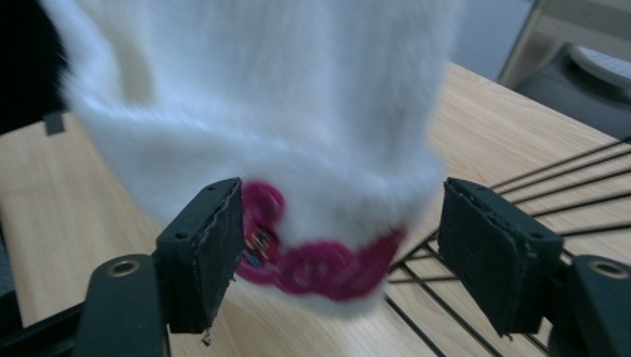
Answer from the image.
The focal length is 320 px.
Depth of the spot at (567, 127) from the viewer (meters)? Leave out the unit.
0.407
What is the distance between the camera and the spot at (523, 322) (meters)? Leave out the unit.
0.072
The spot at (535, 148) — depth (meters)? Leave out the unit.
0.381
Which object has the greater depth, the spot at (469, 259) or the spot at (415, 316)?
spot at (415, 316)
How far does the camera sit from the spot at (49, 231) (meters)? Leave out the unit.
0.309
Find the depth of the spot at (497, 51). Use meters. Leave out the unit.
1.314
